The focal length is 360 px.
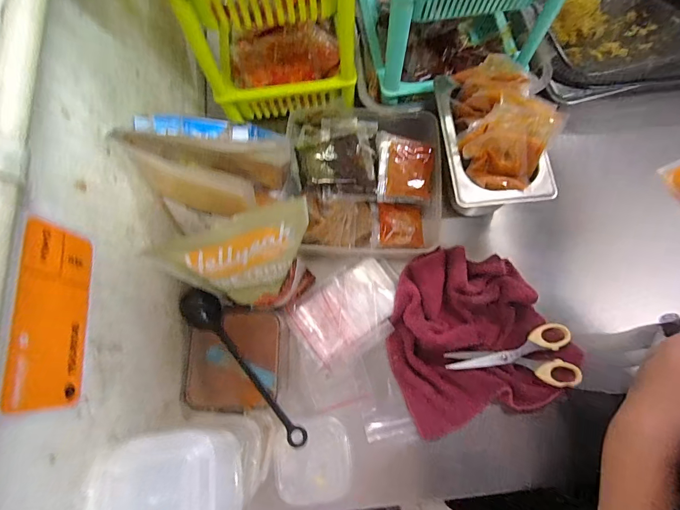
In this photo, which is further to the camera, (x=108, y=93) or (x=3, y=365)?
(x=108, y=93)

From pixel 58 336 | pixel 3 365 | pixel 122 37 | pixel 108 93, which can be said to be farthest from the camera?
pixel 122 37

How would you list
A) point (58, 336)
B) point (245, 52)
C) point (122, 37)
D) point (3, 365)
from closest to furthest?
point (3, 365), point (58, 336), point (122, 37), point (245, 52)

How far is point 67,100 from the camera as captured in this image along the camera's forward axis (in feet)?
0.887

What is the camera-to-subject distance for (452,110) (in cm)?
44.6

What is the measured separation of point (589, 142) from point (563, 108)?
6.3 cm

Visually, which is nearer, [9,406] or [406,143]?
[9,406]

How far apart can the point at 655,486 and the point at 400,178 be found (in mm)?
364

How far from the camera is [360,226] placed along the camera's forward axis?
471mm

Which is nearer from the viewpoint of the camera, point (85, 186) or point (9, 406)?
point (9, 406)

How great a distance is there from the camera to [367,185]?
0.465 metres

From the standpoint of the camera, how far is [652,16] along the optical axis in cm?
56.0

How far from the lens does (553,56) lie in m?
0.481

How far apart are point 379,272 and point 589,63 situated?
446 mm

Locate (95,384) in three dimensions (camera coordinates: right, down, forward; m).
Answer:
(-0.175, 0.092, 0.259)

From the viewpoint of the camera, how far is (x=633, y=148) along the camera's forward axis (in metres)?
0.529

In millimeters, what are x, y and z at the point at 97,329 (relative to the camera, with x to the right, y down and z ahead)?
(-183, 56, 272)

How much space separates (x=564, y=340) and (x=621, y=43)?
1.546 ft

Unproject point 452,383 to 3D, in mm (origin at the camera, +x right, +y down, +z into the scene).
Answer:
(131, 151, 424)

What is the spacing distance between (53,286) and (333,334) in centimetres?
28.2

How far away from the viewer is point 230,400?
39.6cm

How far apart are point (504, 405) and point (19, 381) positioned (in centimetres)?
44.1

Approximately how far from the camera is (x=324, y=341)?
439 mm
